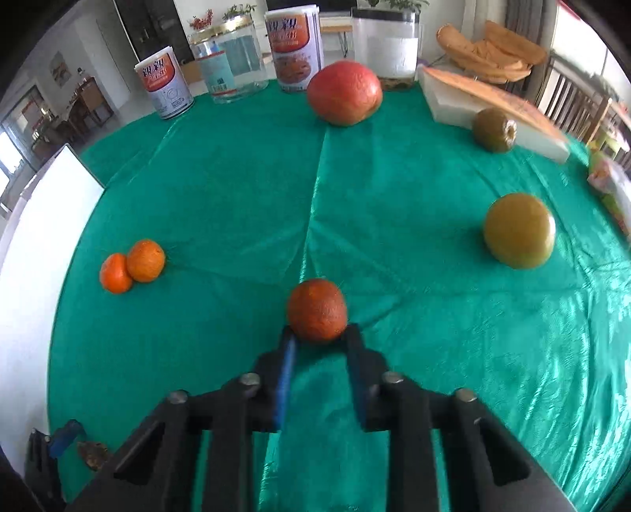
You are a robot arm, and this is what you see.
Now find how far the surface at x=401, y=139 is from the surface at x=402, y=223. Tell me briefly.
Going straight from the surface at x=402, y=223 to the surface at x=401, y=139 covers 10.0 centimetres.
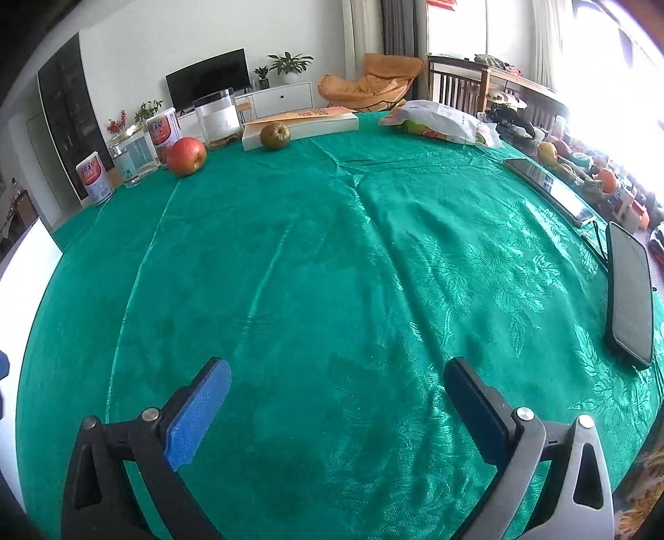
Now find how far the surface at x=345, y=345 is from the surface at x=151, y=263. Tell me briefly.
Going straight from the surface at x=151, y=263 to the surface at x=345, y=345 covers 21.5 centimetres.
